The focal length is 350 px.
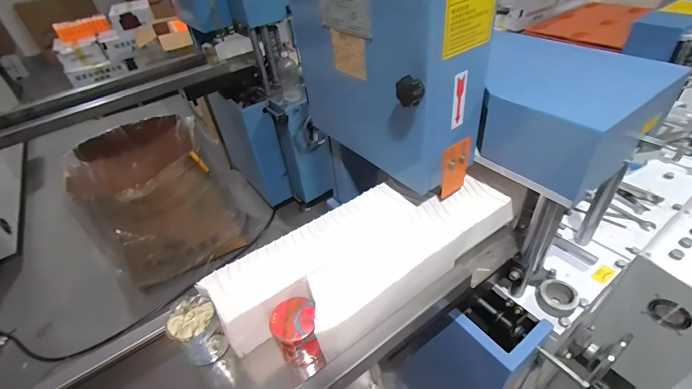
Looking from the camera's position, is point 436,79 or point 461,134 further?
point 461,134

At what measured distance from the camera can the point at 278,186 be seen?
2083 mm

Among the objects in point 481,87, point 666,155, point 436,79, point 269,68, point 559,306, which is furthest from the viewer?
point 269,68

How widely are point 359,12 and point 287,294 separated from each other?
0.489 meters

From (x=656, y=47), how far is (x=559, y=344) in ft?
6.551

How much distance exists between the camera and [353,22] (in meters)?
0.587

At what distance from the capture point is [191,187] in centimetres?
155.5

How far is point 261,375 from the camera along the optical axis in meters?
0.678

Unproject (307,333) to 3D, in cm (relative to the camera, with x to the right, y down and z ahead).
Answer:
(-6.3, 22.6, 56.7)

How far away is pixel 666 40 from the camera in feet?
6.212

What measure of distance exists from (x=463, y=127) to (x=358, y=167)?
1.221ft

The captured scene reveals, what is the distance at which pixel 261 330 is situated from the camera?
62.0 cm

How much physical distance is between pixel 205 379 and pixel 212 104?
5.448ft

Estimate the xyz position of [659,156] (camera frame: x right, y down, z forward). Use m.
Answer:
(1.039, -0.126, 1.154)

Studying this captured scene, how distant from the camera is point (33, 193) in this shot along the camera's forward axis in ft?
7.251

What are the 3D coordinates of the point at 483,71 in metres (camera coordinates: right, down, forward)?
(0.230, -0.206, 0.583)

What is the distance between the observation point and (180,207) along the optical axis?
1.555 m

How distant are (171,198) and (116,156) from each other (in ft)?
1.727

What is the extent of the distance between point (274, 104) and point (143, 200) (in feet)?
2.374

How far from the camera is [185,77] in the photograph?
1.525 meters

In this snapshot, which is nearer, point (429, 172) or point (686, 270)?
point (429, 172)

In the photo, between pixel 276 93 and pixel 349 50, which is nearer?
pixel 349 50

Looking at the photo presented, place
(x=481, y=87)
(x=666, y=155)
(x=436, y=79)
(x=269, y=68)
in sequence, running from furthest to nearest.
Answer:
1. (x=269, y=68)
2. (x=666, y=155)
3. (x=481, y=87)
4. (x=436, y=79)
